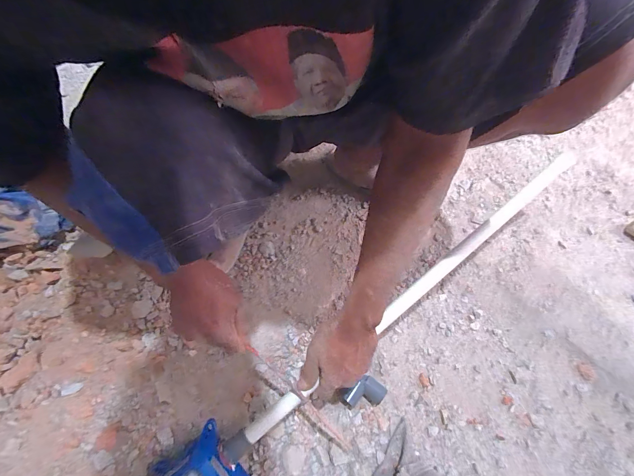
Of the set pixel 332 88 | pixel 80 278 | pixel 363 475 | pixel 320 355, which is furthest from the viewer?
pixel 80 278

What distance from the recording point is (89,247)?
577 mm

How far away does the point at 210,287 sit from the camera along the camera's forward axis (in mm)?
361

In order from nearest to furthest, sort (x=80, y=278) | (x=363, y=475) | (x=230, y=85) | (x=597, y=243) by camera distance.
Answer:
1. (x=230, y=85)
2. (x=363, y=475)
3. (x=80, y=278)
4. (x=597, y=243)

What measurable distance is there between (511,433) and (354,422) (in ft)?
0.83

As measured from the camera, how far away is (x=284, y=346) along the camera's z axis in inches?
20.80

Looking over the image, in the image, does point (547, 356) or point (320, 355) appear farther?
point (547, 356)

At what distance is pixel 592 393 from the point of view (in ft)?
1.69

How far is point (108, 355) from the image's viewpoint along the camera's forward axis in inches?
19.82

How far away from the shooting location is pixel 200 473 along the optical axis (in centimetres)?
36.9

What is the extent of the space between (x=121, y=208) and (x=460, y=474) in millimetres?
581

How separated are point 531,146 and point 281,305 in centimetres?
70.3

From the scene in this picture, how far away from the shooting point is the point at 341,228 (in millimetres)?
624

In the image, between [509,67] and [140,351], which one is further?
[140,351]

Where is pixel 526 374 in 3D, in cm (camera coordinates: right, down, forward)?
(36.5, 23.8, 52.8)

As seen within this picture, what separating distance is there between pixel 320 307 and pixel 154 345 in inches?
11.37

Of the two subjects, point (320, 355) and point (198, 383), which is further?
point (198, 383)

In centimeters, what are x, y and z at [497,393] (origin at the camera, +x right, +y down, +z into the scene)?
(30.8, 26.5, 51.7)

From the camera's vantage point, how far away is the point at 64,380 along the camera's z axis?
47.6 centimetres

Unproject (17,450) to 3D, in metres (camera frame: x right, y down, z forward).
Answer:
(-0.434, 0.308, 0.440)

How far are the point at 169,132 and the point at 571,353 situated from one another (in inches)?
27.42

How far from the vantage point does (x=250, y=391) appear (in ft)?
1.60

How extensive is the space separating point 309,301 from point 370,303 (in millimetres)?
196
